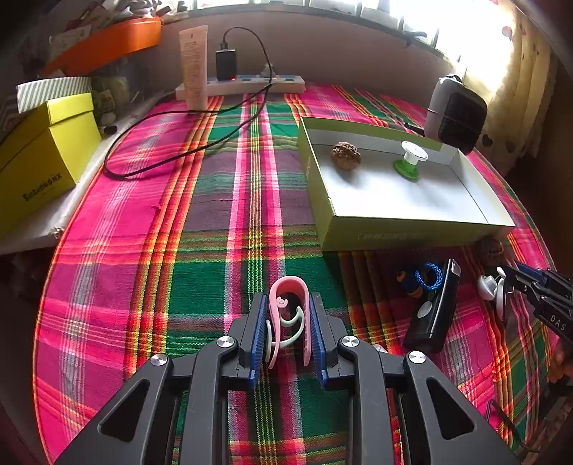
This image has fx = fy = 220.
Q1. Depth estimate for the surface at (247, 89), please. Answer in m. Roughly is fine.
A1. 0.34

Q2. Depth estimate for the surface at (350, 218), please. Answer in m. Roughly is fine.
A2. 0.12

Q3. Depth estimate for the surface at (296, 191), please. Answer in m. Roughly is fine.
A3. 0.19

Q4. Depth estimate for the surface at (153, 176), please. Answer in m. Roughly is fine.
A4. 0.19

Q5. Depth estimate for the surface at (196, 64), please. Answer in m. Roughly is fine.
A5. 0.22

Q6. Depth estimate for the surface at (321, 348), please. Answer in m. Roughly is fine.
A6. 0.08

